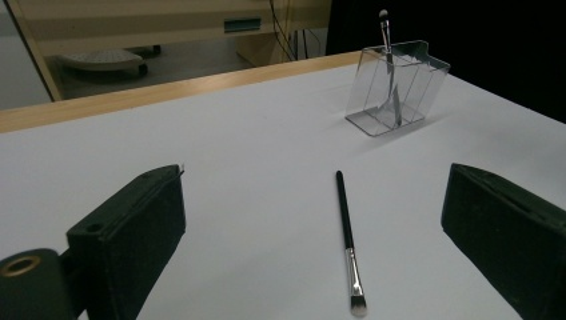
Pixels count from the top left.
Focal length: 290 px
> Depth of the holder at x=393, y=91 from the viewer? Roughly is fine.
35 cm
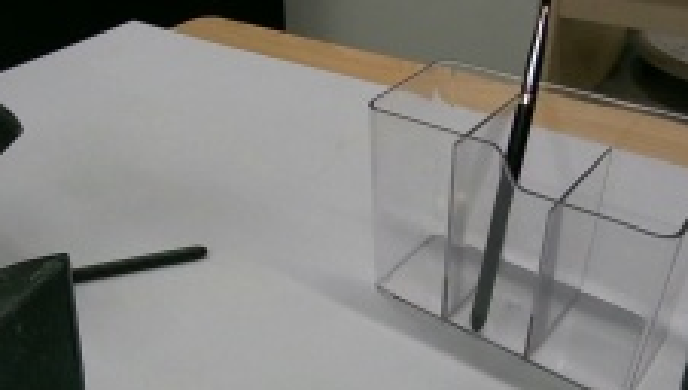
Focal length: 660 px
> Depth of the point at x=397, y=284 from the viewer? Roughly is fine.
32 cm
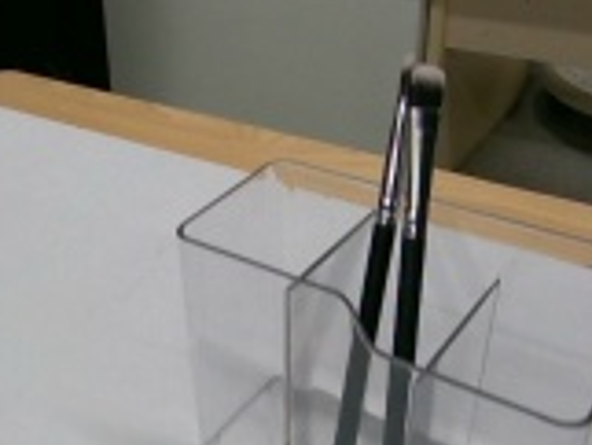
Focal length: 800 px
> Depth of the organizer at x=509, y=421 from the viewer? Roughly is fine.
21 cm
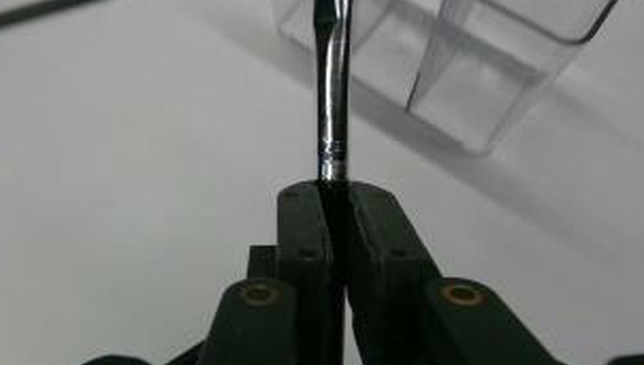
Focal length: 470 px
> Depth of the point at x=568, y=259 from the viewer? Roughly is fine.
20 cm
